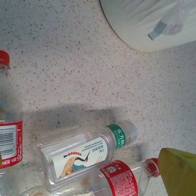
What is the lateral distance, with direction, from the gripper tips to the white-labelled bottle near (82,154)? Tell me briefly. 0.5 cm right.
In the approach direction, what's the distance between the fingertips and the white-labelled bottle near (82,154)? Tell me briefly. About 7.8 cm, forward only.
